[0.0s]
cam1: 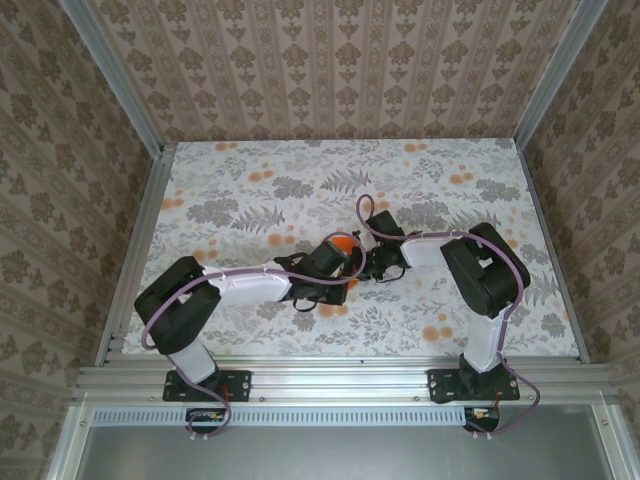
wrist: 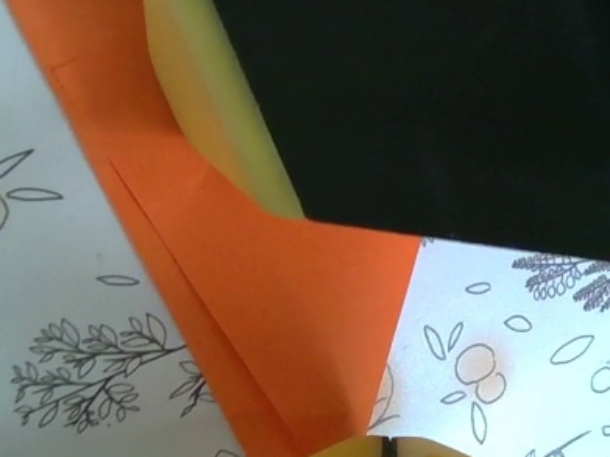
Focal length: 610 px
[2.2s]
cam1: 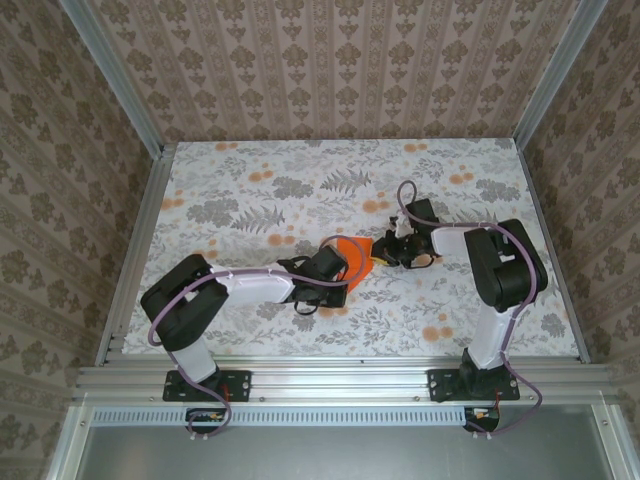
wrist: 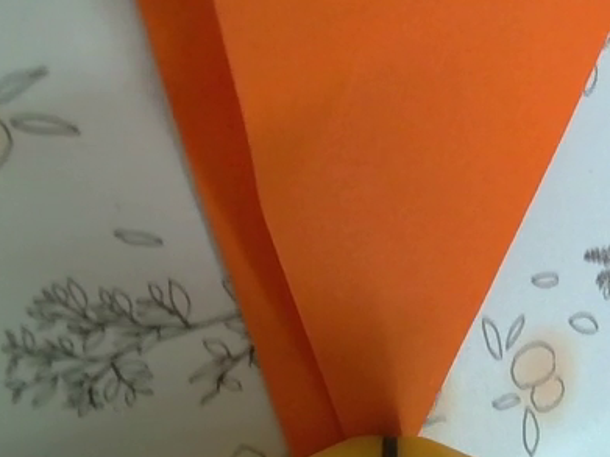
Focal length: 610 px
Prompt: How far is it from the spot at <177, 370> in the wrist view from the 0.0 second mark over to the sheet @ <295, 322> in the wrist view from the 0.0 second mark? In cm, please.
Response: 2.1 cm

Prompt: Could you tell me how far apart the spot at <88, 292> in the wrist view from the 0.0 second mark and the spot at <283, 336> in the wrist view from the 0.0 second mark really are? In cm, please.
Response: 3.1 cm

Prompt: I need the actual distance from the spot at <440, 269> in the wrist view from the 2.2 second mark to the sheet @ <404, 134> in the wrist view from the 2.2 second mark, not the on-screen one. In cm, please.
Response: 2.1 cm

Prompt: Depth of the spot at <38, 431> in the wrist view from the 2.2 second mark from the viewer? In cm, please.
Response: 8.1 cm

